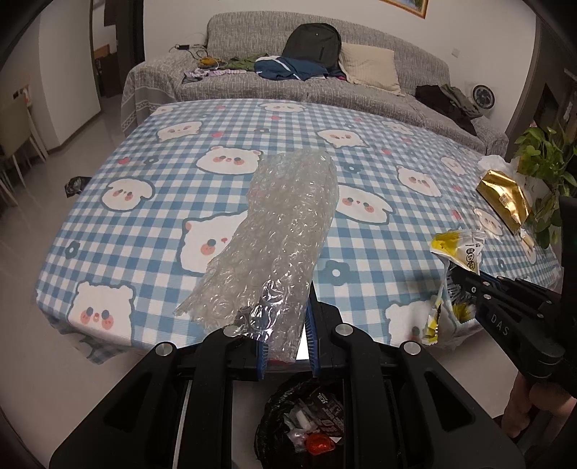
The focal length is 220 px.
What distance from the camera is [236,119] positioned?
16.69 inches

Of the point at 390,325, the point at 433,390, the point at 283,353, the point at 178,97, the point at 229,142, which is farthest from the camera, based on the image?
the point at 178,97

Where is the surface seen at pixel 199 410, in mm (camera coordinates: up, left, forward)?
(-44, 22, 40)

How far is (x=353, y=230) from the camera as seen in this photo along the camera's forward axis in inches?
10.23

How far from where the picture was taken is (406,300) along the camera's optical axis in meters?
0.21

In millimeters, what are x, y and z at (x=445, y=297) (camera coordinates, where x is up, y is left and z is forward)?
(-59, -155, 170)

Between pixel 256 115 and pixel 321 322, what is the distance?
48.6 centimetres

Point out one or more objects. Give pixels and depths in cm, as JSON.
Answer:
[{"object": "tabletop", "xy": [144, 224], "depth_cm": 23.2}, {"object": "black trash bag", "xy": [303, 421], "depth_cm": 42.3}]

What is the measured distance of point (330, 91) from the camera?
856 mm

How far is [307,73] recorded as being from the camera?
3.167 ft

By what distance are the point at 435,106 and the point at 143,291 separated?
1.79m

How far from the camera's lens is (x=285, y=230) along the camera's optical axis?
0.12 m

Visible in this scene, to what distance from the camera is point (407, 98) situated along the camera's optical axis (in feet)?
3.66

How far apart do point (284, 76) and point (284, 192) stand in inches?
43.01

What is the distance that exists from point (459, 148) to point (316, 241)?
2.652 ft

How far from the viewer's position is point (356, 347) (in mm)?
66

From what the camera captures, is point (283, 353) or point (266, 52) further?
point (266, 52)

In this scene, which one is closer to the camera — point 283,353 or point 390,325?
point 283,353
